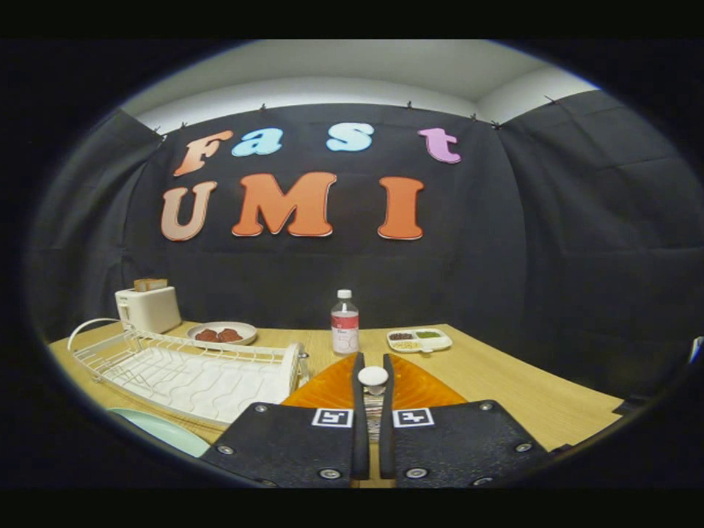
Q1. Any idea how far point (x=312, y=142) is from point (x=548, y=237) (millimeters)? Just the number.
A1. 1003

Q2. Where in the image do you see the dish rack, and how far from the camera (in millimeters)?
A2. (x=199, y=371), 343 millimetres

